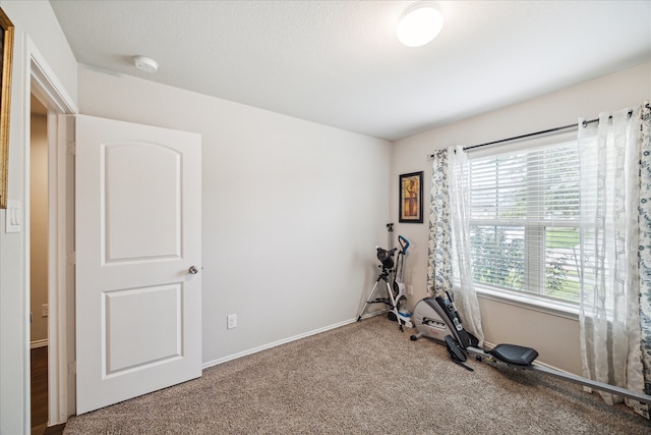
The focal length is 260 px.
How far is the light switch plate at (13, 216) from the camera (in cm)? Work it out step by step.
Endpoints: (14, 200), (13, 233)
Actual size ≈ 13.0 cm
Size in pixels = √((14 - 13)² + (233 - 200)²) = 33 px
Depth = focal length · actual size / size in pixels = 260 · 13.0 / 33 = 102.4 cm
